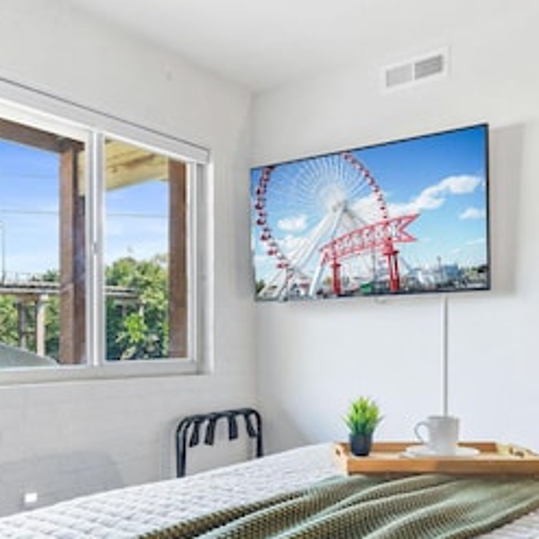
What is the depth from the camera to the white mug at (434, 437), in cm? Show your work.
Edge pixels: (415, 434), (459, 434)
Actual span across the line of sight: about 12.4 cm
Span in the image = 459 - 415 = 44 px
Focal length: about 660 px
Distance = focal length * actual span / span in the image = 660 * 12.4 / 44 = 186.0 cm
